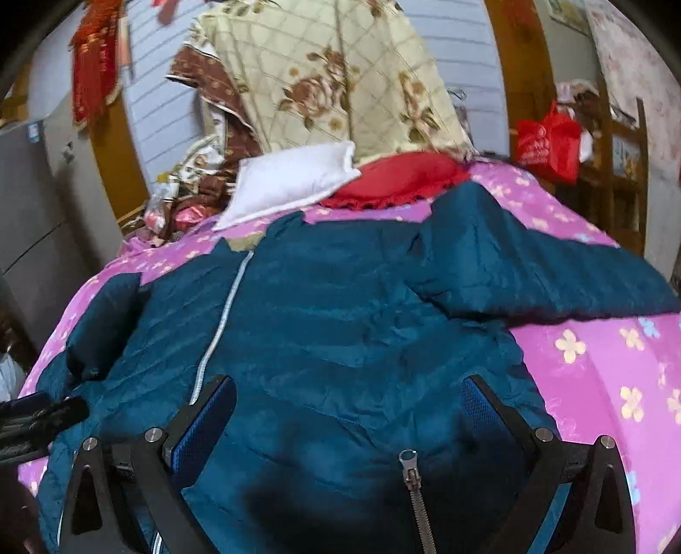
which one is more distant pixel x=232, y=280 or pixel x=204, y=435 Pixel x=232, y=280 is more distant.
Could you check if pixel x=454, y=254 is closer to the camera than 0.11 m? no
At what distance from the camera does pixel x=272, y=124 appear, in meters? Its depth is about 0.863 m.
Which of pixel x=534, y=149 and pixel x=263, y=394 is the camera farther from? It's pixel x=534, y=149.
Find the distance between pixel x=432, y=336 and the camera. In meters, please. Roughly 0.218 m.
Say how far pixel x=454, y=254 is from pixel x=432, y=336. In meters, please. Estimated: 0.088 m.
